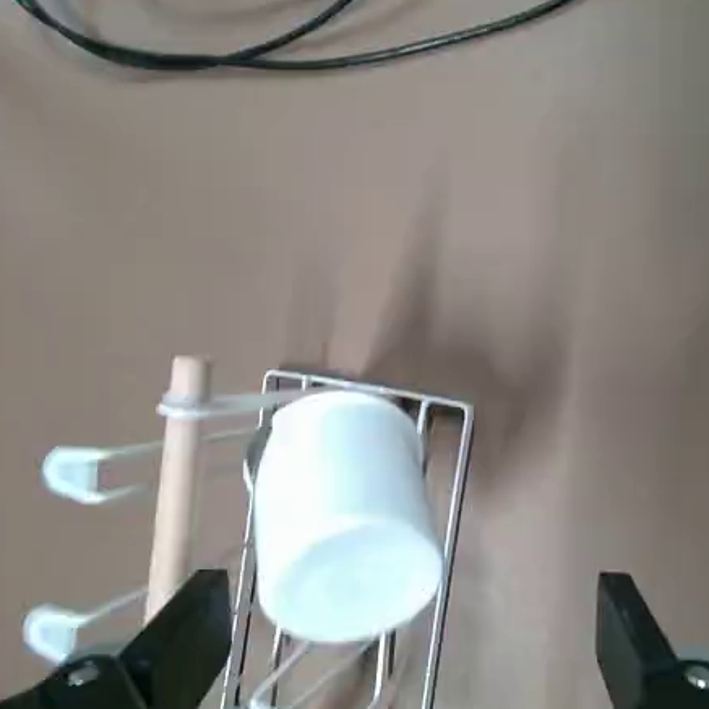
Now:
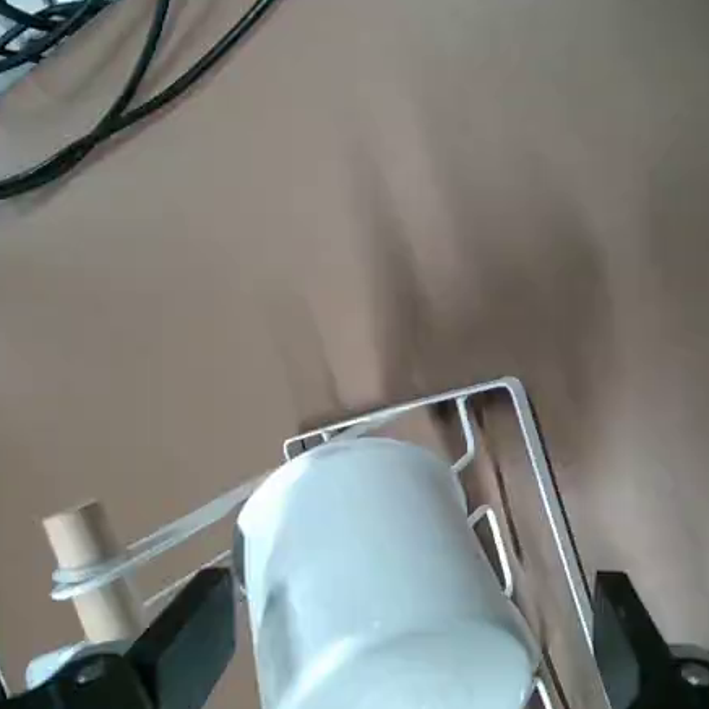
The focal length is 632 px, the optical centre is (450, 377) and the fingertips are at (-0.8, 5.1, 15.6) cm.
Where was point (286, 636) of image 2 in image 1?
[300, 503]
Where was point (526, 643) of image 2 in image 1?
[443, 561]
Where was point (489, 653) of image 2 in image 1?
[420, 556]
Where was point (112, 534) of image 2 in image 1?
[209, 387]
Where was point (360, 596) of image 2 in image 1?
[355, 494]
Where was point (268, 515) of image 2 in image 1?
[304, 420]
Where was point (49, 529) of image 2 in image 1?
[175, 364]
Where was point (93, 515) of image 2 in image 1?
[209, 370]
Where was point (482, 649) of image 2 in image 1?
[418, 552]
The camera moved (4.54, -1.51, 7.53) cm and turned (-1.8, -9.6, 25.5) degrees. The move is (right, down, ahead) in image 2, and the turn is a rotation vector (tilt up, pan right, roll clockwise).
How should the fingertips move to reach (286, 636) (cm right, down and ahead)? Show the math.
Same point in image 1: (300, 503)
Lens distortion: small
Without the rotation = (300, 503) rotated by (1.8, 9.6, -25.5) degrees = (468, 509)
Shift in x = 468 − 286 = 182 px
Pixels from centre = 468 − 450 = 18 px
Depth = (focal length × move right − pixels from centre × move ahead) / shift = (632 × 4.54 − 18 × 7.53) / 182 = (2869.28 − 135.54) / 182 = 2733.74 / 182 = 15.0 cm
Right of the camera = (x − centre x) × depth / focal length = (286 − 450) × 15.0 / 632 = -3.9 cm
Down from the camera = (y − centre y) × depth / focal length = (636 − 377) × 15.0 / 632 = 6.1 cm
From the fingertips = (right, down, depth) − fingertips = (-3.9, 6.1, 15.0) − (-0.8, 5.1, 15.6) = (-3.1, 1.0, -0.6) cm
Between the fingers? maybe
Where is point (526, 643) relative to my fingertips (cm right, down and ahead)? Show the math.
Same point in image 1: (443, 561)
Lens distortion: small
Without the rotation = (443, 561) rotated by (1.8, 9.6, -25.5) degrees = (623, 506)
Shift in y = 506 − 643 = -137 px
Pixels from centre = 506 − 377 = 129 px
Depth = (focal length × move down − pixels from centre × move ahead) / shift = (632 × (-1.51) − 129 × 7.53) / (-137) = (-954.32 − 971.37) / (-137) = -1925.69 / (-137) = 14.1 cm
Right of the camera = (x − centre x) × depth / focal length = (526 − 450) × 14.1 / 632 = 1.7 cm
Down from the camera = (y − centre y) × depth / focal length = (643 − 377) × 14.1 / 632 = 5.9 cm
From the fingertips = (right, down, depth) − fingertips = (1.7, 5.9, 14.1) − (-0.8, 5.1, 15.6) = (2.5, 0.8, -1.5) cm
Between the fingers? maybe
